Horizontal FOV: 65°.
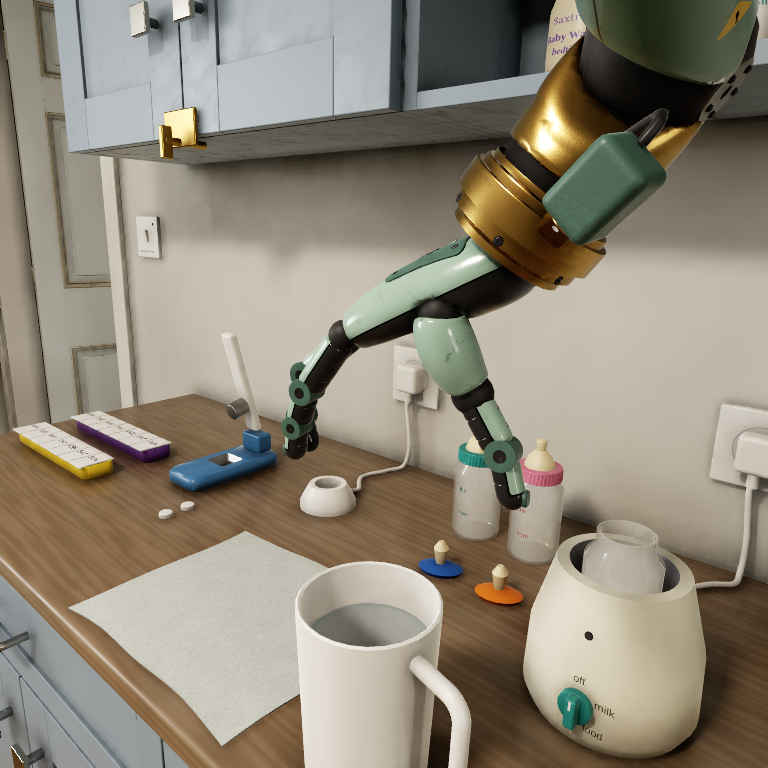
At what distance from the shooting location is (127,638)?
52.5 cm

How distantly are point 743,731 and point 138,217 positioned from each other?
52.00 inches

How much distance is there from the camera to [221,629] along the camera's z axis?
1.772 ft

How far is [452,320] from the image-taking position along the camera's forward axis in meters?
0.248

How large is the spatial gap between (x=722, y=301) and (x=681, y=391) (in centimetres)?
10.3

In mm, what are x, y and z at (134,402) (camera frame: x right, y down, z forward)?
(-602, 45, 1463)

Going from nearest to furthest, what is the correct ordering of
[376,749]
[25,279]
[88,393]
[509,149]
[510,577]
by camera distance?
[509,149], [376,749], [510,577], [25,279], [88,393]

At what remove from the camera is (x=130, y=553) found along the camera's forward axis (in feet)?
2.172

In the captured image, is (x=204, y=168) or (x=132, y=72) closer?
(x=132, y=72)

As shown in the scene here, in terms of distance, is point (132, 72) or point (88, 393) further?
point (88, 393)

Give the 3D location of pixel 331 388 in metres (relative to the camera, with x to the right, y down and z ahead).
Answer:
(-0.088, 0.008, 1.019)

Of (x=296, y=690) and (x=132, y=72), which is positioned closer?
(x=296, y=690)

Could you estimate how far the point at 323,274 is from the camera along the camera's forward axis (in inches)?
38.75

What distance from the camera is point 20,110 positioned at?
1.861 m

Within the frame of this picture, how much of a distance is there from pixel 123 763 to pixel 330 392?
585 millimetres

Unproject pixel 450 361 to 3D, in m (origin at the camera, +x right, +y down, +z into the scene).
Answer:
(0.027, -0.009, 0.249)

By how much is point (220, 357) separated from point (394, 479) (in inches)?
20.44

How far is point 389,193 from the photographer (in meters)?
0.869

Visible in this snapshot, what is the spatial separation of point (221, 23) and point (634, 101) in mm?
667

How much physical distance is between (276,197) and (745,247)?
0.710 metres

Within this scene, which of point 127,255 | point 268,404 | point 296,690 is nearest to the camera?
point 296,690

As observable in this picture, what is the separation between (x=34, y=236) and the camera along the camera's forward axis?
76.90 inches

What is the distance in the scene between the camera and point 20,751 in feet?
2.366
